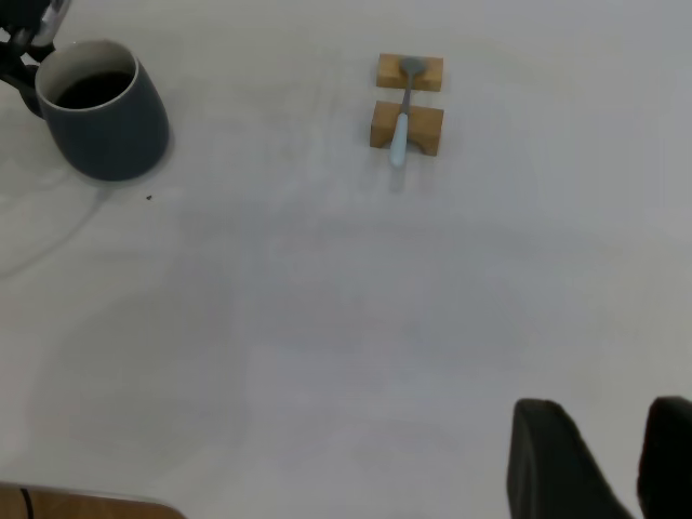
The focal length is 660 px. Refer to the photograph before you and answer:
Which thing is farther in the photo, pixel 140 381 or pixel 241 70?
pixel 241 70

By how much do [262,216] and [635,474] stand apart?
1.105 feet

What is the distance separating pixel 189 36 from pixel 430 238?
1.055 ft

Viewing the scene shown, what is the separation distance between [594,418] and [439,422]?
0.109 meters

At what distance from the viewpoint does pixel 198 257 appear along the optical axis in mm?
530

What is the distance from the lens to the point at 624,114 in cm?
60.5

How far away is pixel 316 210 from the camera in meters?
0.553

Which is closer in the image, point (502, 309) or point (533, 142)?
point (502, 309)

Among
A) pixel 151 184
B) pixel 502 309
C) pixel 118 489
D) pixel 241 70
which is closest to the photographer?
pixel 118 489

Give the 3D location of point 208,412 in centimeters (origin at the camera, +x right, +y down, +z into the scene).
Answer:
(-9.4, 10.4, 46.8)

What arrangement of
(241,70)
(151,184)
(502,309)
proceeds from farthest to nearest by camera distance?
(241,70), (151,184), (502,309)

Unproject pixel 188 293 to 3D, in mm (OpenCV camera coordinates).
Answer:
(-119, 22, 514)

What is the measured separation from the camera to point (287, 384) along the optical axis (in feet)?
1.570

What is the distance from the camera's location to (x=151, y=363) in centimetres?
48.6

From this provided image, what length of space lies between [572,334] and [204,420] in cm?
27.8

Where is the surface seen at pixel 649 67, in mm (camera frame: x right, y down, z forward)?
(294, -190, 633)

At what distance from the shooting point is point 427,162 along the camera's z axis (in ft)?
1.899

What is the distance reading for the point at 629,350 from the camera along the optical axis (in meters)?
0.492

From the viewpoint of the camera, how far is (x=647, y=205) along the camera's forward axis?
55.5 centimetres

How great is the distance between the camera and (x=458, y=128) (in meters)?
0.597

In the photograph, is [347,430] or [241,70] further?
[241,70]

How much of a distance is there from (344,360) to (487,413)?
0.108 metres

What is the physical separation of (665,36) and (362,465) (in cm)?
51.6
